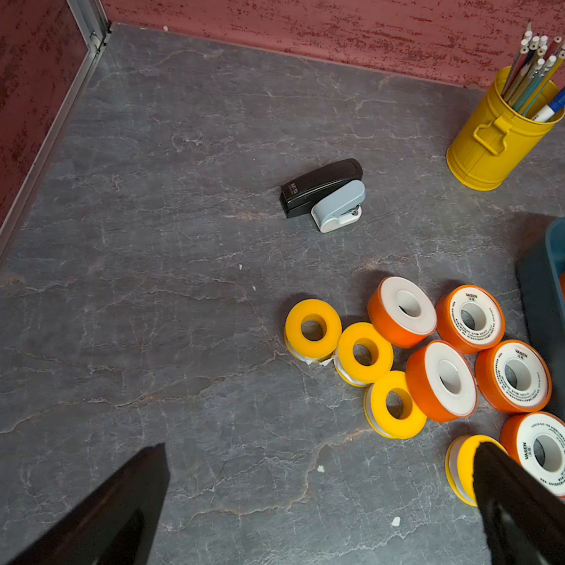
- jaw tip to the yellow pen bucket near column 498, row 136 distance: 43 centimeters.
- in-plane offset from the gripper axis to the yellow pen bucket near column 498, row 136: Right: 22 centimeters; up: 6 centimeters.
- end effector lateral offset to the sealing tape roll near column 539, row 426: Right: 22 centimeters.
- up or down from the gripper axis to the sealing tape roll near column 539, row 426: Down.
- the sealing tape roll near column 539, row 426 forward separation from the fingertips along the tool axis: 16 centimeters.
